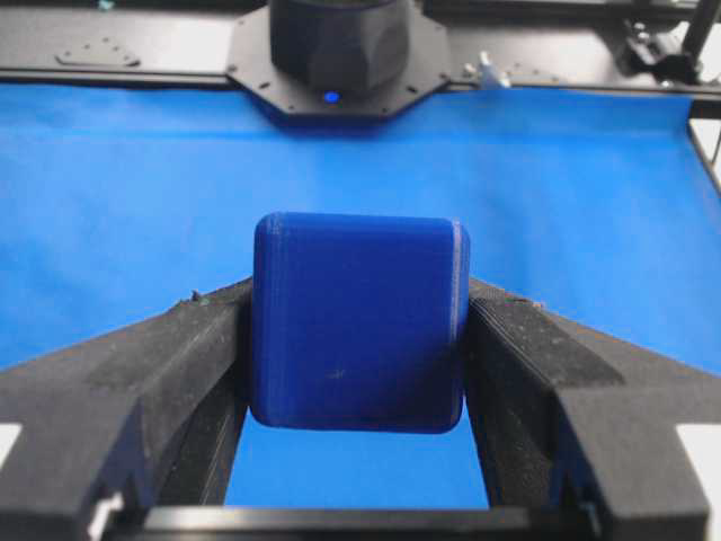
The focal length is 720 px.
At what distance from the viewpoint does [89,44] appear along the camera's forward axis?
684mm

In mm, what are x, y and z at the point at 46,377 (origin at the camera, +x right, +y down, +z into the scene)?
(-41, 15, 97)

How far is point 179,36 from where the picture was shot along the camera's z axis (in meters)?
0.701

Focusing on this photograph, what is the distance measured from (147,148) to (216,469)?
1.608ft

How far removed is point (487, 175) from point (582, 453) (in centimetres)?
50.7

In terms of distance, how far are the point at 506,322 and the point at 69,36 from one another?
2.241 feet

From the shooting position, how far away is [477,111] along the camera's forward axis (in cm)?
61.7

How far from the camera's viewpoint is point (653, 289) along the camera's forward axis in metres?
0.507

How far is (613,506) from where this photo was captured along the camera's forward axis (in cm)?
8.4

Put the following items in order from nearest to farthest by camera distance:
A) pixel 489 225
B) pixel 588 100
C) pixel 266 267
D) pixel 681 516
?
pixel 681 516
pixel 266 267
pixel 489 225
pixel 588 100

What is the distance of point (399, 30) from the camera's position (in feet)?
1.971

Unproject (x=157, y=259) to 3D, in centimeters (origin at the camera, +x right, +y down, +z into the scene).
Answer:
(-13.5, -0.4, 50.8)

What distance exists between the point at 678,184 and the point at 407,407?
0.521 meters

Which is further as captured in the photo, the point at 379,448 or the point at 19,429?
the point at 379,448

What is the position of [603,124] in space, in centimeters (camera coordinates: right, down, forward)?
(22.1, -12.2, 61.9)

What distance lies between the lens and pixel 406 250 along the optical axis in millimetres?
136

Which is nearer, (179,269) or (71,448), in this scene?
(71,448)

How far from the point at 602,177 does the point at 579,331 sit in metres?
0.500

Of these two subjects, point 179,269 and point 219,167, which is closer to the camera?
point 179,269

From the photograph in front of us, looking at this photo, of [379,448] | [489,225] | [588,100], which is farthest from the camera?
[588,100]

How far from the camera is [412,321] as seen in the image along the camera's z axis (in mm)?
137

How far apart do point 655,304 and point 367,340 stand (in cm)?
41.6

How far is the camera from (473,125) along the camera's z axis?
0.614 meters
